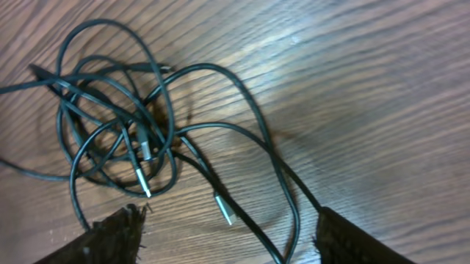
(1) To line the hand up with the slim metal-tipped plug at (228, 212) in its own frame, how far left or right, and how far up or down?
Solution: You'd move 0.4 centimeters to the left and 7.5 centimeters down.
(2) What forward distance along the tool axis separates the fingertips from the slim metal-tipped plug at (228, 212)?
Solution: Around 8.3 centimeters to go.
